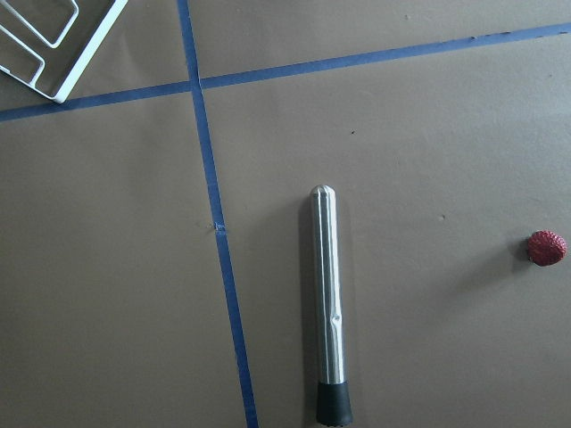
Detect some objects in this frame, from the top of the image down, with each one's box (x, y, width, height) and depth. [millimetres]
1. silver metal muddler: [311, 185, 41, 241], 358 mm
2. red raspberry: [527, 230, 40, 37], 367 mm

